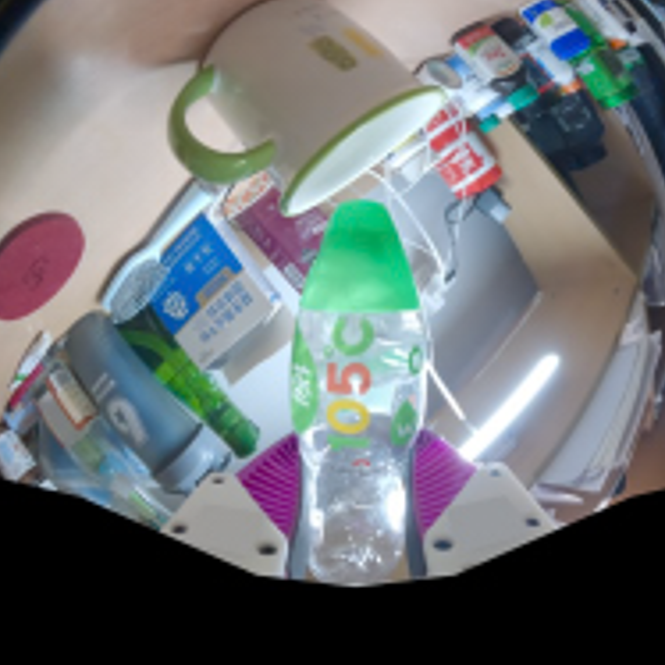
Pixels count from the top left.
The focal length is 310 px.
How far apart are the surface at <147, 236> and the surface at <158, 272> in real space, point to point? Tell me briefly.
About 0.043m.
So how far away from us is the surface at <158, 272> in this picture? Tell me briefly.
I'd estimate 0.268m.
What's the distance from my viewpoint to the surface at <158, 115>? Tell me briefly.
That's 0.115m.
is the surface at <520, 268> further away than 0.43m from cam
Answer yes or no.
yes
Please verify whether the lens is less than 0.1m from the surface at <396, 144>. Answer yes or no.
no
What's the depth to the surface at <147, 236>? Tell me briefly.
Estimated at 0.234m.
distance camera the surface at <581, 407>
Tell me briefly.
Somewhere near 0.282m.
Camera-to-surface at <300, 215> range? Tell me briefly.
Depth: 0.379m.
